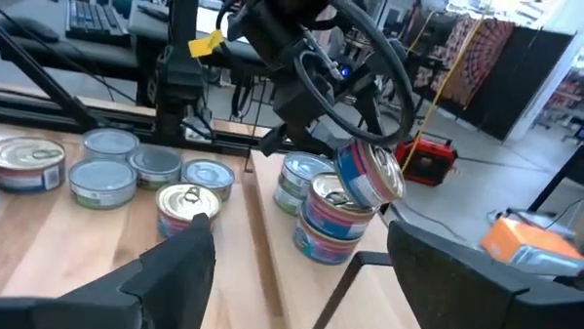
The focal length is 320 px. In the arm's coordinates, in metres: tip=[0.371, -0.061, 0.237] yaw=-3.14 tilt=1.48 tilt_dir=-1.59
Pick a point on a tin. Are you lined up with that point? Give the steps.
Tin: at (369, 174)
Where the gripper would land if it went straight down: below the picture
Error right in the picture ≈ 0.093 m
Error up in the picture ≈ 0.186 m
Picture right, in the arm's axes = (cos(yaw), sin(yaw)) = (cos(-3.14), sin(-3.14)) = (-1.000, -0.002)
Picture up, in the arm's axes = (-sin(yaw), cos(yaw)) = (0.002, -1.000)
Move = error right * picture right + error up * picture up = 0.093 * (-1.000, -0.002) + 0.186 * (0.002, -1.000) = (-0.093, -0.186) m
Target = tip + move = (0.371, -0.061) + (-0.093, -0.186) = (0.278, -0.247) m
Distance to move = sqrt((-0.093)^2 + (-0.186)^2) = 0.208 m
Lined up (within 0.02 m)? 0.208 >= 0.02, so no
